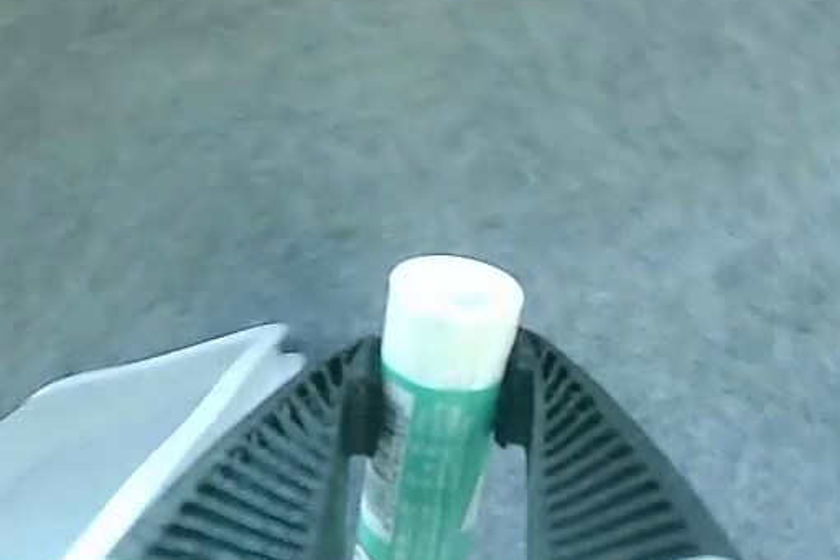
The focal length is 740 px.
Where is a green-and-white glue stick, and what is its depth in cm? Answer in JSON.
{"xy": [452, 320], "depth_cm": 11.0}
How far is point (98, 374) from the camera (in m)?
0.327
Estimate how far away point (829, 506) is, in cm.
23.2
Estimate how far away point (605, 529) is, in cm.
8.4
